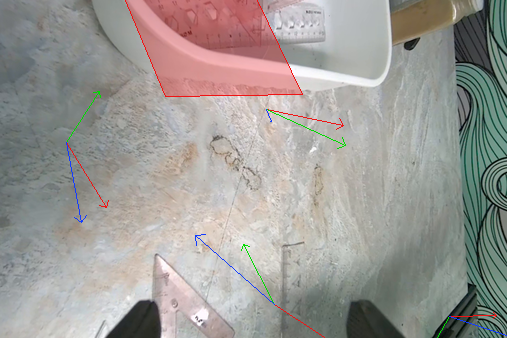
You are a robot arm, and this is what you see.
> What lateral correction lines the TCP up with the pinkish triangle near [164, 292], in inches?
left by 2.2
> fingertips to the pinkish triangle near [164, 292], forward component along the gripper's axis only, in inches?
2.2
